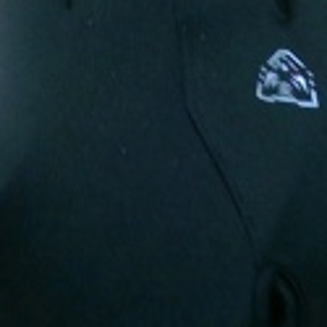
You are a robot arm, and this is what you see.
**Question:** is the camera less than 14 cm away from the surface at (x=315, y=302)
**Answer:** Yes.

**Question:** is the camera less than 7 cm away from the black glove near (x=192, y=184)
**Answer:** No.

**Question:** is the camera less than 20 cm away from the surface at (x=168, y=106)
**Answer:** Yes.

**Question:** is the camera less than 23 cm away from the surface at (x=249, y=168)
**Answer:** Yes.

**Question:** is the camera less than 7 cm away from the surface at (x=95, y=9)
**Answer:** No.

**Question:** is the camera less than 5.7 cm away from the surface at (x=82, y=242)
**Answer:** No.

